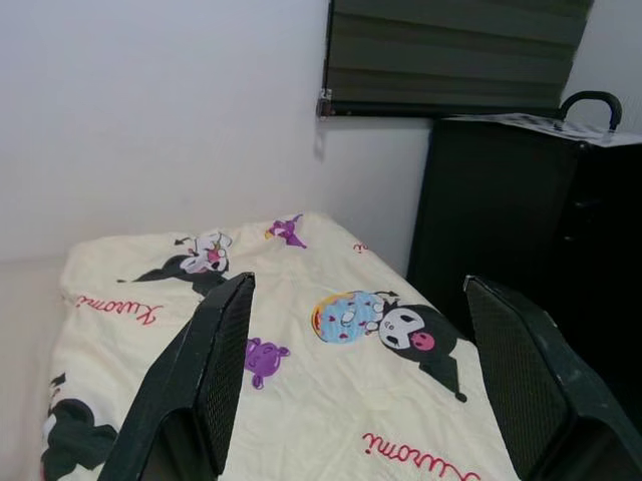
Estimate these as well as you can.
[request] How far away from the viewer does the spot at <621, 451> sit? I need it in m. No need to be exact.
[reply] 0.06
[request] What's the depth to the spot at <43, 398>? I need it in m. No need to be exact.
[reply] 0.59
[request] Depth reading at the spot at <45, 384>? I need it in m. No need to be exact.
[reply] 0.61
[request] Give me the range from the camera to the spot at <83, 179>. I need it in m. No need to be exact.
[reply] 0.89
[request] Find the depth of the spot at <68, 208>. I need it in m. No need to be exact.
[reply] 0.90
